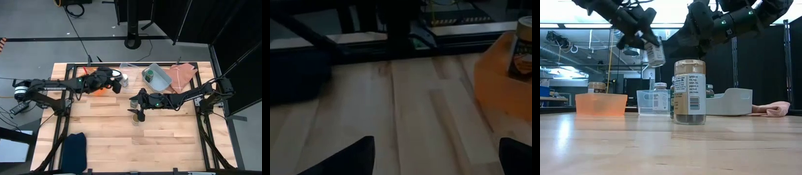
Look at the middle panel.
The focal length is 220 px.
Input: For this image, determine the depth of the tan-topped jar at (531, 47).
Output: roughly 14.5 inches
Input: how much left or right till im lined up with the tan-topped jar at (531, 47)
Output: right: 7.1 inches
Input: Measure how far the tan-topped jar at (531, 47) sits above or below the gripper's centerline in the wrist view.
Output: up: 0.9 inches
